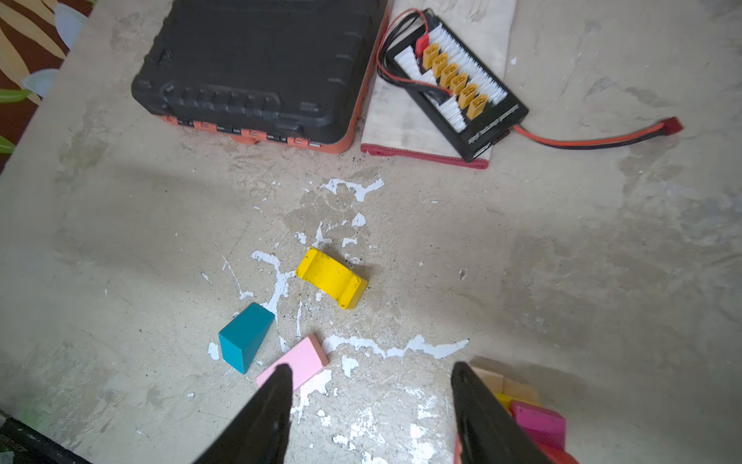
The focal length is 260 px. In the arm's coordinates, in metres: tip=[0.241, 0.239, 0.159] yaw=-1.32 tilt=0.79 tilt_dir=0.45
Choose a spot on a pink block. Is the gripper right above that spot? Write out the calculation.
Pink block: pixel (305, 358)
Where the gripper would land: (401, 343)
Error right in the image: about -0.084 m
Error up in the image: about -0.012 m
Image right, in the arm's axes = (cos(yaw), sin(yaw)) = (cos(-1.32), sin(-1.32)) = (0.248, -0.969)
Image up, in the arm's axes = (-sin(yaw), cos(yaw)) = (0.969, 0.248)
Move = error right * image right + error up * image up = -0.084 * (0.248, -0.969) + (-0.012) * (0.969, 0.248) = (-0.032, 0.078) m
New position = tip + move = (0.241, 0.239) + (-0.032, 0.078) = (0.209, 0.317) m
Distance to move = sqrt((-0.032)^2 + 0.078^2) = 0.084 m
Lined up (within 0.02 m)? 0.084 >= 0.02, so no
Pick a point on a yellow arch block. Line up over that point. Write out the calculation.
Yellow arch block: pixel (318, 269)
Where the gripper would land: (401, 343)
Error right in the image: about -0.073 m
Error up in the image: about 0.061 m
Image right, in the arm's axes = (cos(yaw), sin(yaw)) = (cos(-1.32), sin(-1.32)) = (0.248, -0.969)
Image up, in the arm's axes = (-sin(yaw), cos(yaw)) = (0.969, 0.248)
Move = error right * image right + error up * image up = -0.073 * (0.248, -0.969) + 0.061 * (0.969, 0.248) = (0.041, 0.086) m
New position = tip + move = (0.241, 0.239) + (0.041, 0.086) = (0.282, 0.325) m
Distance to move = sqrt(0.041^2 + 0.086^2) = 0.095 m
Lined up already (within 0.02 m)? 0.095 >= 0.02, so no
